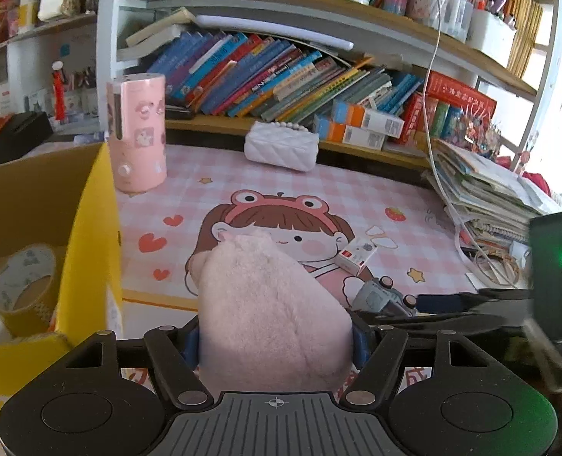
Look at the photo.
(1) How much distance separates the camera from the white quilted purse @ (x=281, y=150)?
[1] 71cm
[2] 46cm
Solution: 2
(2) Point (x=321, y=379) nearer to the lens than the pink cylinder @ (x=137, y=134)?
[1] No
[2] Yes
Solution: 2
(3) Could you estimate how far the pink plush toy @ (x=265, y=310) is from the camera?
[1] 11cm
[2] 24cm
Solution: 1
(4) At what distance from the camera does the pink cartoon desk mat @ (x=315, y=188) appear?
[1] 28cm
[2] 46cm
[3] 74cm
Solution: 2
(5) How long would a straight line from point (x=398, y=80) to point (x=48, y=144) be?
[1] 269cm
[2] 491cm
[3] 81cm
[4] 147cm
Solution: 3
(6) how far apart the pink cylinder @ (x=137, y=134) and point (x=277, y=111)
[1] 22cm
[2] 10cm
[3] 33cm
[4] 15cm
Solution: 3
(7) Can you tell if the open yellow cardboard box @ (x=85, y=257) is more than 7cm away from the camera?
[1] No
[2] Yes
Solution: 2
